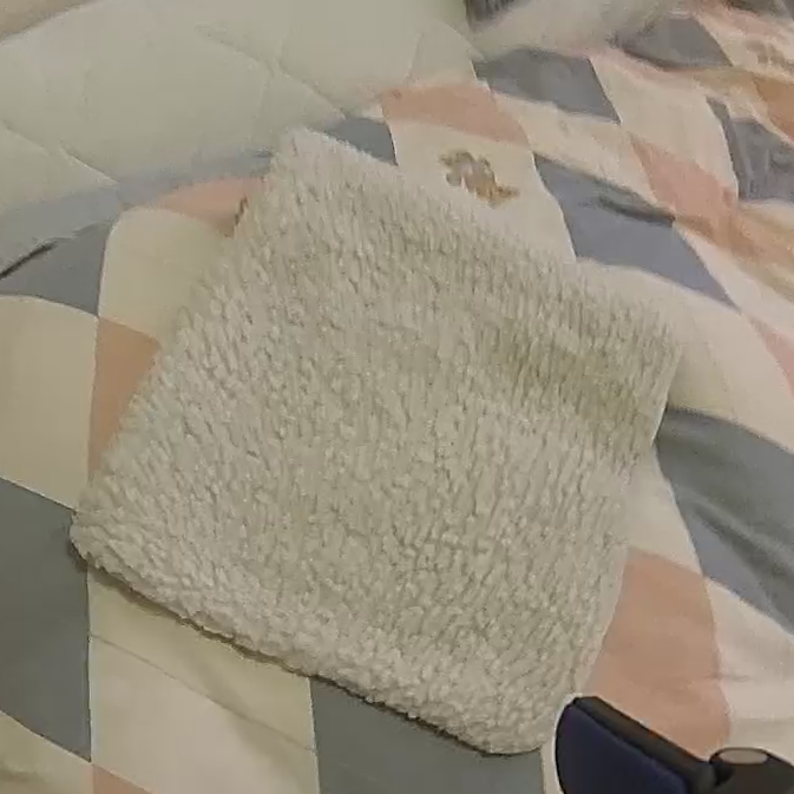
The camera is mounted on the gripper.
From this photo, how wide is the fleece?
292 mm
